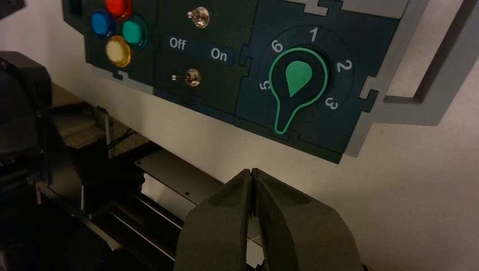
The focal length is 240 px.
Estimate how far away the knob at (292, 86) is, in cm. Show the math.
Real span ≈ 3.9 cm
Endpoints: (271, 66), (310, 104)
Apparent span = sqrt((310 - 271)^2 + (104 - 66)^2) = 54 px
Distance from the camera = focal length * real span / apparent span = 240 * 3.9 / 54 = 17.3 cm
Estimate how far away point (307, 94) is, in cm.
16.9
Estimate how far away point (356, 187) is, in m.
0.279
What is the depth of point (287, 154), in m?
0.304
